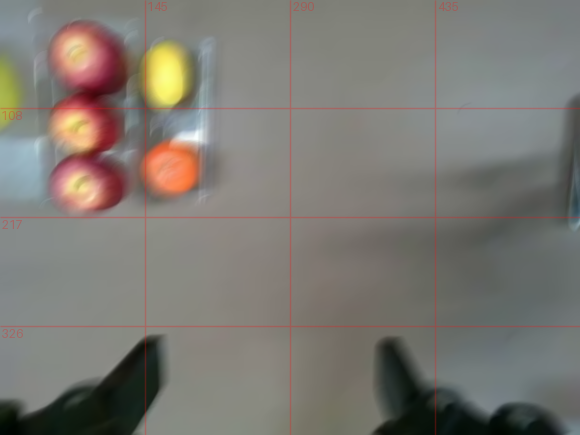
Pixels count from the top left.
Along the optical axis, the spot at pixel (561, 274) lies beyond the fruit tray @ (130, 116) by 8.1 cm.
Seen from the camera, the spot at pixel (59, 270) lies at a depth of 60.0 cm.
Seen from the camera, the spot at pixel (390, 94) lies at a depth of 57.0 cm.
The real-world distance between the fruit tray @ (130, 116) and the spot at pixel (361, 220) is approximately 38.5 cm.
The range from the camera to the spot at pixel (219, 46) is 55.4 cm.
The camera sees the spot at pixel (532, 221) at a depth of 60.1 cm.
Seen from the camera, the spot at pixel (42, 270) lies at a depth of 59.9 cm.
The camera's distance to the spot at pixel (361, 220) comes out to 60.2 cm.
